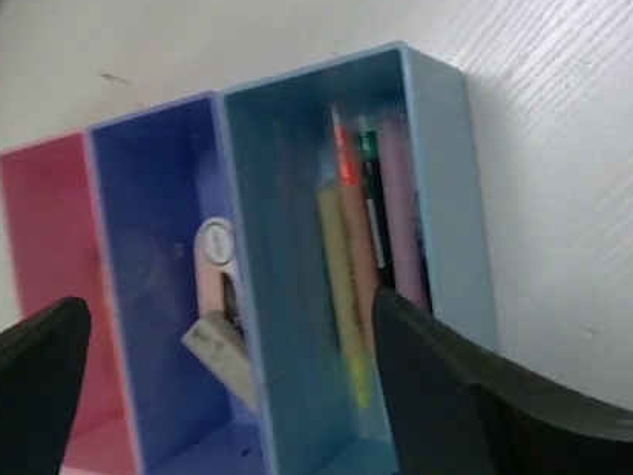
**Figure out the depth difference between pixel x=190, y=383 and the closer pixel x=621, y=232
Use cm.**
6.8

**Figure out the depth difference between pixel x=149, y=0 and the closer pixel x=166, y=468
Use cm.**
5.1

**Figure out the depth difference between pixel x=247, y=396 and the closer pixel x=477, y=340
Use cm.**
5.5

**Report the depth value at pixel x=477, y=124. Use cm.**
25.2

